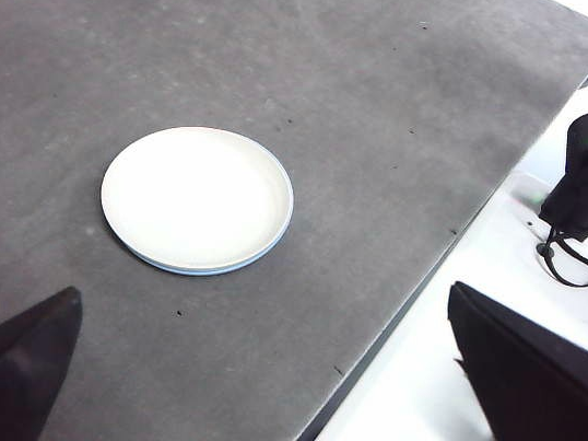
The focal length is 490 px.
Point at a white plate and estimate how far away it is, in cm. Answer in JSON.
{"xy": [197, 199], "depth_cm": 56.3}
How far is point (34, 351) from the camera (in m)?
0.101
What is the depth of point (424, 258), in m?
0.547
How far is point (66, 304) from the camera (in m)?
0.114
